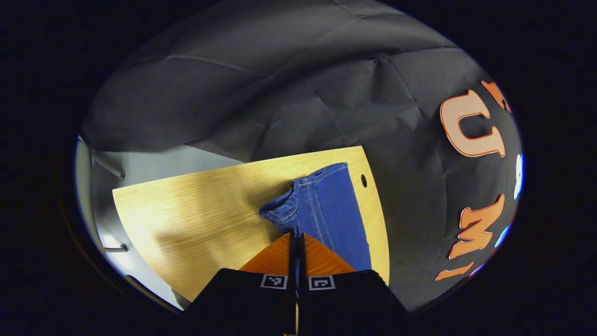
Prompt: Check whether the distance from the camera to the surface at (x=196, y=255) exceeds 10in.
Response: no

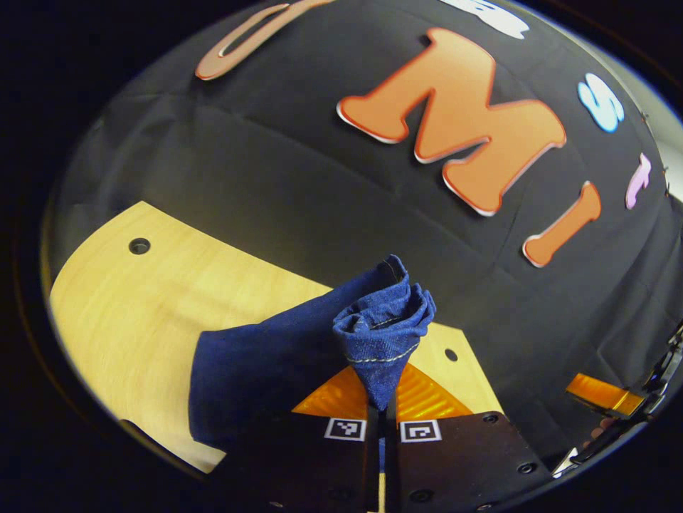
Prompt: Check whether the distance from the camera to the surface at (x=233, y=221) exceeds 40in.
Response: no

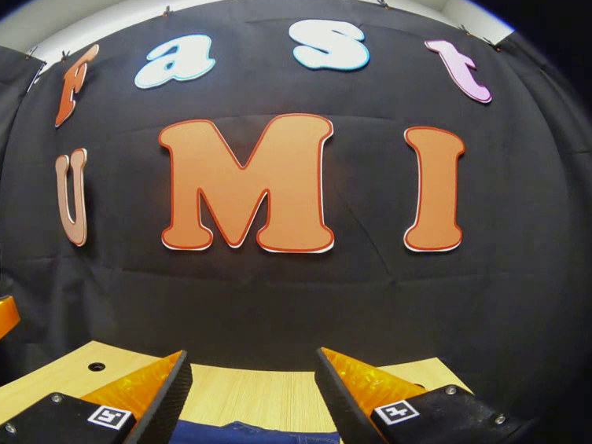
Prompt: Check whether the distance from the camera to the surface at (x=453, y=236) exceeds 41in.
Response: no

